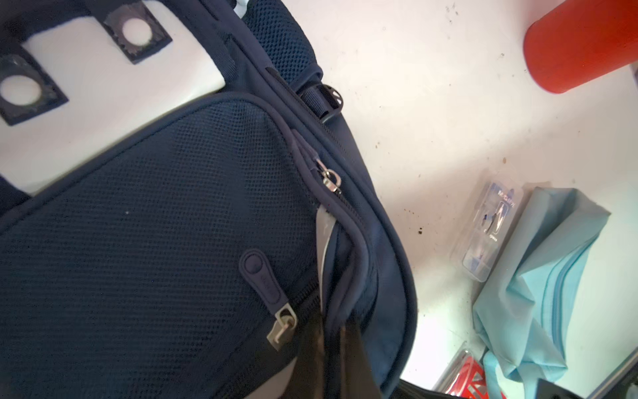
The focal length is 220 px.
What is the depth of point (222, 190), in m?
0.118
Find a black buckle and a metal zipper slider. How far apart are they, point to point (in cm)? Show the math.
Black buckle: pixel (322, 98), depth ≈ 15.3 cm
Metal zipper slider: pixel (256, 269), depth ≈ 11.8 cm
Difference across the image ≈ 10.5 cm
Depth difference = 15.3 - 11.8 = 3.5 cm
Straight-line distance = √(difference across the image² + depth difference²) = √(10.5² + 3.5²) = 11.1 cm
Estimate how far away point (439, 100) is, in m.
0.282
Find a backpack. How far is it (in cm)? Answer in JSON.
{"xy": [173, 215], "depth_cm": 11.3}
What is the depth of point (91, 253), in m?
0.106
